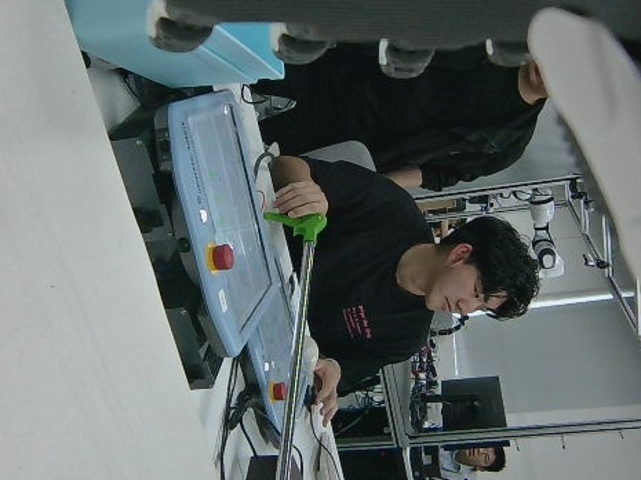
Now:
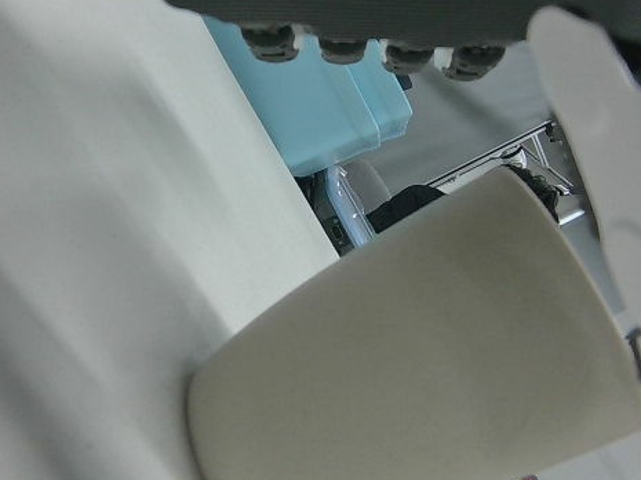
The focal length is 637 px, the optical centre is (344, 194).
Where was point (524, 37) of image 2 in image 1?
on the gripper
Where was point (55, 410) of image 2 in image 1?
out of view
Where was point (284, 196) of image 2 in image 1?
out of view
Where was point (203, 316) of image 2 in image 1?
out of view
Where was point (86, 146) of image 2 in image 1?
out of view
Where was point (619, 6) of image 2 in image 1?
on the gripper
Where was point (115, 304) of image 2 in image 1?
out of view
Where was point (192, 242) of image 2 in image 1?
out of view
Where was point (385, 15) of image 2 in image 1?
on the gripper
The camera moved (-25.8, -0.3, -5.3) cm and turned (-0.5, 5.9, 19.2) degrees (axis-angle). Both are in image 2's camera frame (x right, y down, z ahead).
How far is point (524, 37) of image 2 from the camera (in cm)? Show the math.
Same point in image 1: it moves with the camera, so can't triangulate
Depth by eye: about 9.2 cm
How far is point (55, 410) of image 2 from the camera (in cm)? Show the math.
Same point in image 1: out of view, so can't triangulate
Depth by eye: about 11.6 cm
